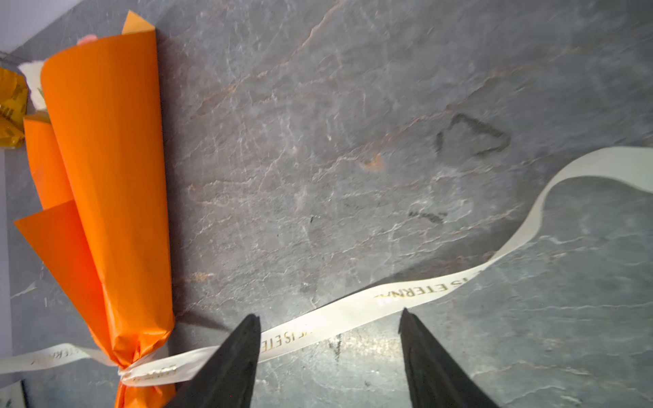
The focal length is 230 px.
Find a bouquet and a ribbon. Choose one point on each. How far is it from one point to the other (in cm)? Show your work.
Bouquet: pixel (105, 177), depth ≈ 22.3 cm
Ribbon: pixel (353, 310), depth ≈ 20.7 cm
Offset across the image ≈ 26.5 cm
Depth offset = 22.3 - 20.7 = 1.6 cm
Straight-line distance = √(offset across the image² + depth offset²) = √(26.5² + 1.6²) = 26.5 cm
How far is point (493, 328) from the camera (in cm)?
16.9
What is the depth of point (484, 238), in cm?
17.1
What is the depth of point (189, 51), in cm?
28.3
